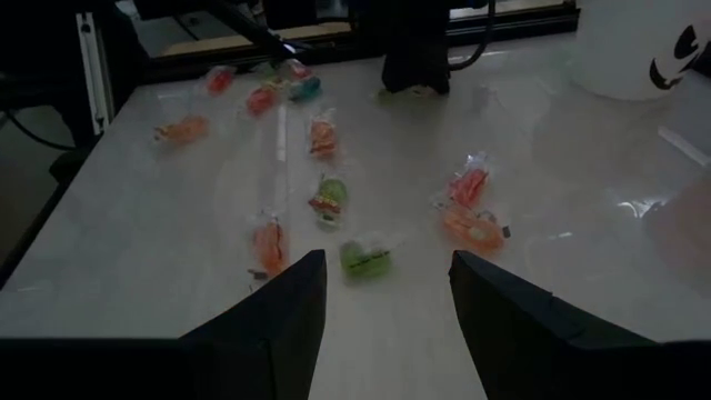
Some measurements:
Prompt: Figure out the depth difference between the surface at (169, 143) and the closer surface at (542, 360)
A. 51.8 inches
B. 6.8 inches
C. 26.3 inches
D. 13.4 inches
Response: D

Prompt: The surface at (273, 313) and the surface at (80, 171): how much farther off is the second one?
A. 12.2 inches
B. 6.7 inches
Response: A

Prompt: Between the surface at (106, 100) and the surface at (417, 339), what's closest to the camera?
A. the surface at (106, 100)
B. the surface at (417, 339)
Response: B

Prompt: How far away does the surface at (268, 258) sit from the point where this was shot?
A. 6.4 inches
B. 10.4 inches
Response: B

Prompt: what's the real distance the surface at (268, 258) to the surface at (80, 171)
A. 10.3 inches
B. 5.7 inches
Response: A

